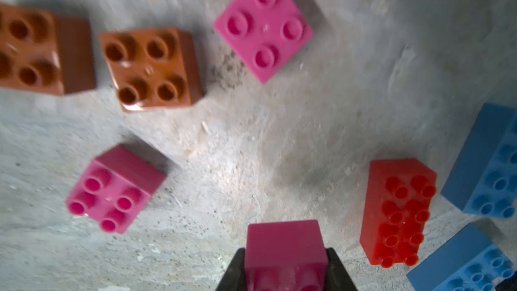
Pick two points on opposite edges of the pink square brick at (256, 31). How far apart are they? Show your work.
True size ≈ 3.0 cm
Endpoints: (234, 50), (292, 1)
Size in pixels = √((292 − 234)² + (50 − 1)²) = 76 px
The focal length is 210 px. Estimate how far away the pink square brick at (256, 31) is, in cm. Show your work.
Depth = focal length × true size ÷ size in pixels = 210 × 3.0 ÷ 76 = 8.3 cm
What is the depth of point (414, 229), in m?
0.130
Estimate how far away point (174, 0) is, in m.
0.098
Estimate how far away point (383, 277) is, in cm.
17.2
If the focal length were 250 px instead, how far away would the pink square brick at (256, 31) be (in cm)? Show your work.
Depth = focal length × true size ÷ size in pixels = 250 × 3.0 ÷ 76 = 9.9 cm
